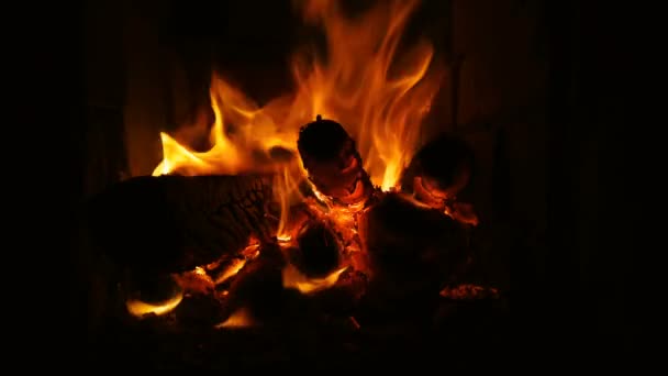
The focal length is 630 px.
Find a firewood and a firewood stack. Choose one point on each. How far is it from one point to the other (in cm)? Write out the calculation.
Firewood: at (180, 219), depth: about 73.7 cm
Firewood stack: at (320, 247), depth: about 82.3 cm
Gap across the image: about 16.7 cm
Depth gap = 82.3 - 73.7 = 8.6 cm
Total distance = sqrt(gap across the image^2 + depth gap^2) = sqrt(16.7^2 + 8.6^2) = 18.8 cm
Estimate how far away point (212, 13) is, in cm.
117.1
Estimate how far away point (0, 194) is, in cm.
78.0
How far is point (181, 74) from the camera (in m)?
1.18
